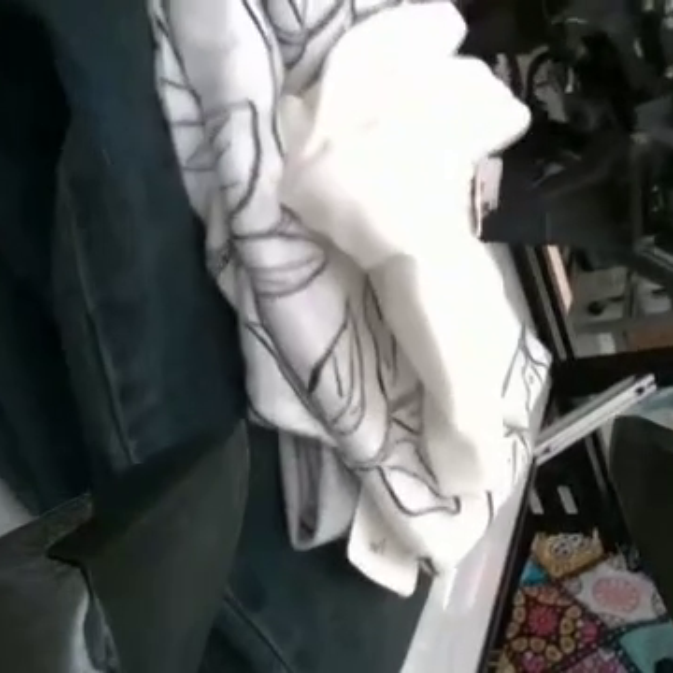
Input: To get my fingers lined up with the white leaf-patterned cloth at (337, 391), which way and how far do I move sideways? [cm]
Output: Estimate: 2.1 centimeters left.
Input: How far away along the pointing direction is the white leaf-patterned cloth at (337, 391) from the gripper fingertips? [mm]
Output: Roughly 68 millimeters.
